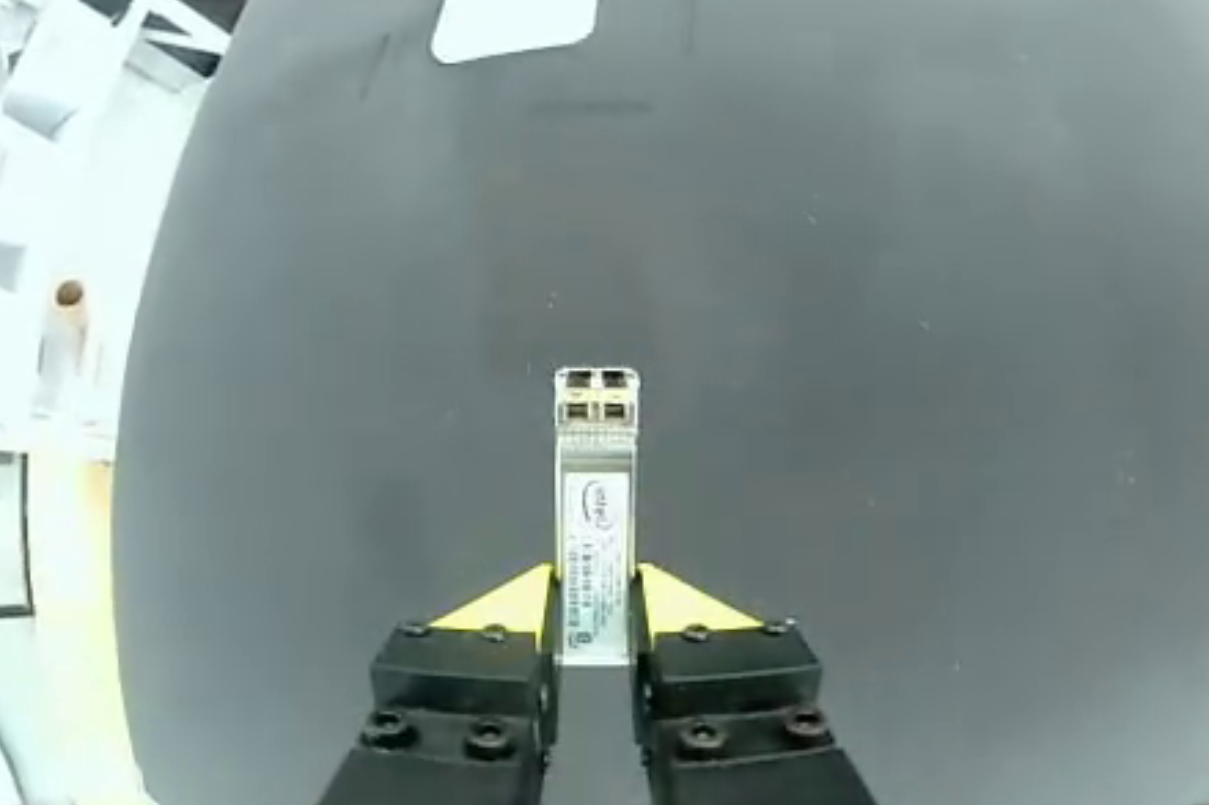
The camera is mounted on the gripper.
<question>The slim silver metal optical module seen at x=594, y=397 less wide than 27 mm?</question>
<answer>yes</answer>
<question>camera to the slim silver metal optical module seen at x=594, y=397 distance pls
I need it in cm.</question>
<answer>Depth: 10.8 cm.</answer>
